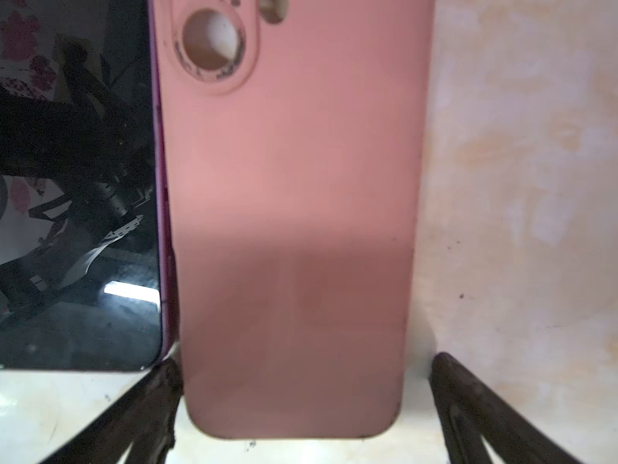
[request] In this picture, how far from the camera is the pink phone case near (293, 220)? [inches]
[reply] 3.1 inches
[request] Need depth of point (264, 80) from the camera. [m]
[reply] 0.070 meters
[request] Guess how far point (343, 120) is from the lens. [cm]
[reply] 7.3 centimeters
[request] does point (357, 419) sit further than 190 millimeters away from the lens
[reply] no
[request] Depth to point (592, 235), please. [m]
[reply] 0.091 meters
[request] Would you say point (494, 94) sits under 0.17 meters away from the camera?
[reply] yes
